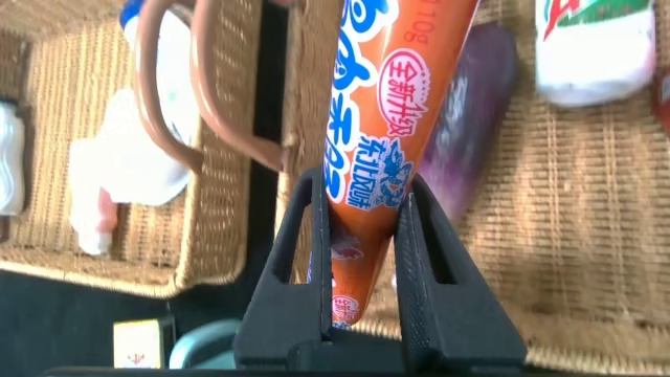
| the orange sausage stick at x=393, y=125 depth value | 3.4 inches. |
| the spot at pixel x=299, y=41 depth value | 8.5 inches. |
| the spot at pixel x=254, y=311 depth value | 3.1 inches. |
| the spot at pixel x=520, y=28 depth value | 8.8 inches. |
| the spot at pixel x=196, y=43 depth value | 6.6 inches. |
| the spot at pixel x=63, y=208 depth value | 15.3 inches. |
